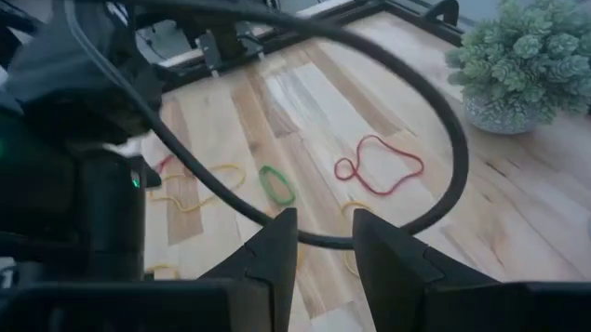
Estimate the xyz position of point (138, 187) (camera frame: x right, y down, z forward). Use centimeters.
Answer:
(-9.3, 1.3, 17.8)

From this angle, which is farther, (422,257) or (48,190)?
(48,190)

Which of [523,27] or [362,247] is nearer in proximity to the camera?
[362,247]

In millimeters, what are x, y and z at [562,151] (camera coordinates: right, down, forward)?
(301, -17, 337)

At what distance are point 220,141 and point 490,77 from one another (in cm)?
37.5

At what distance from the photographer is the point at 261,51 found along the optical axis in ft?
2.123

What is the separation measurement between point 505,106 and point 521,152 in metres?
0.073

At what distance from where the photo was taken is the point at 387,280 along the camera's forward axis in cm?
7.5

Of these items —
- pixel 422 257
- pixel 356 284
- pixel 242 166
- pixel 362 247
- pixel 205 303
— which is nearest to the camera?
pixel 205 303

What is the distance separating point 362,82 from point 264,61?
0.784ft

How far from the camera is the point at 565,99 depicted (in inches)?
11.65

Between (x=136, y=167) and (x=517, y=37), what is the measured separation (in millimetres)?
359

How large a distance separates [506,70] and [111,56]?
33.5cm

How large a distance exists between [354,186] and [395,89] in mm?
205

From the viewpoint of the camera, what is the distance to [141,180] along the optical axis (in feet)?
0.605

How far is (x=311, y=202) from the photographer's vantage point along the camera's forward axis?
14.45 inches

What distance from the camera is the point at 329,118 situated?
0.470 meters

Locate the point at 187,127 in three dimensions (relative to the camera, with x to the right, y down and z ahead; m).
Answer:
(-0.193, -0.068, 0.540)

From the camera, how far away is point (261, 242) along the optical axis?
0.251 ft

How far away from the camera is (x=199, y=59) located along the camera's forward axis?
0.684 m

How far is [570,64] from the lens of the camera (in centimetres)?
26.5

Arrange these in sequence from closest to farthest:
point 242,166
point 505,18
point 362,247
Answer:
point 362,247 → point 505,18 → point 242,166

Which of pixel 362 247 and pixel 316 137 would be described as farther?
pixel 316 137
